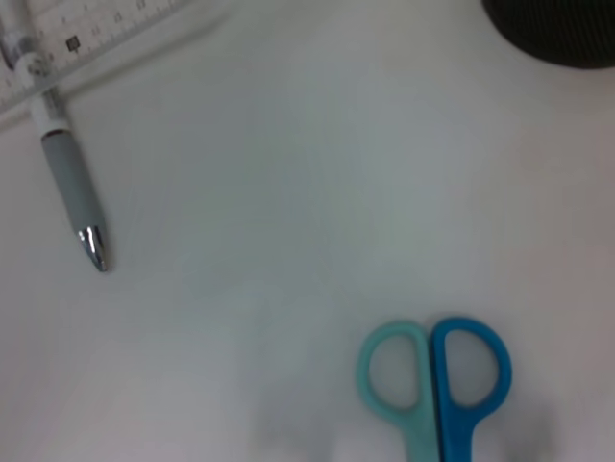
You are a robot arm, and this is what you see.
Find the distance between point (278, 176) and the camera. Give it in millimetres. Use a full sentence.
Point (278, 176) sits 221 millimetres from the camera.

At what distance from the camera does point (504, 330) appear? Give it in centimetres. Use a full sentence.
Point (504, 330) has a depth from the camera of 20.5 centimetres.

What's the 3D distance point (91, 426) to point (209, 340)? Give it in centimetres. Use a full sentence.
The vector from point (91, 426) to point (209, 340) has a length of 5.2 centimetres.

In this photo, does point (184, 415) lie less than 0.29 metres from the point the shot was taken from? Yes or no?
Yes

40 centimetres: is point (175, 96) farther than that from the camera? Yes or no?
No

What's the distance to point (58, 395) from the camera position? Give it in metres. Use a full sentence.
The estimated depth of point (58, 395) from the camera is 0.215 metres.

